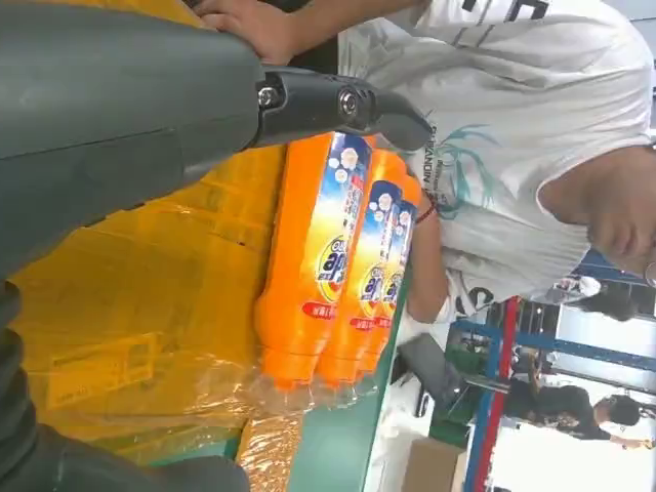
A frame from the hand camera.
What is the depth value of the spot at 609,119? I need it in millimetres. Answer: The depth is 552mm.
What is the depth value of the spot at 30,331? I need it in millimetres. Answer: The depth is 232mm.
What is the depth value of the spot at 39,372? I need it in millimetres. Answer: The depth is 240mm.
What is the depth value of the spot at 534,173? I need it in millimetres. Answer: The depth is 609mm.
What is the depth value of the spot at 332,378? I need it in millimetres. Answer: The depth is 474mm.
